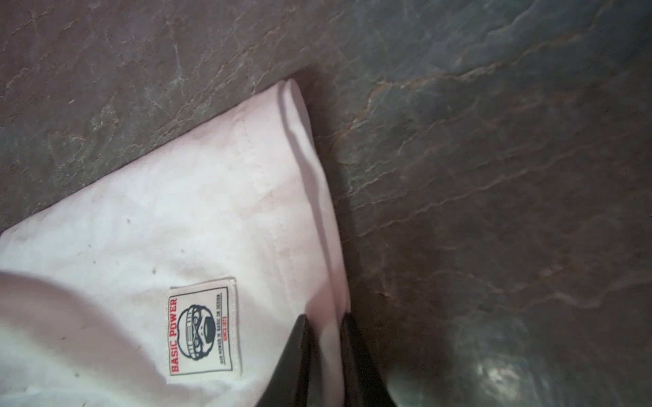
Q1. If the end effector should aim straight at the doubled hem located at (306, 169), what in-plane move is needed (inches)? A rough figure will do. Tell me briefly.
A1. Approximately 0 in to the left and 2 in up.

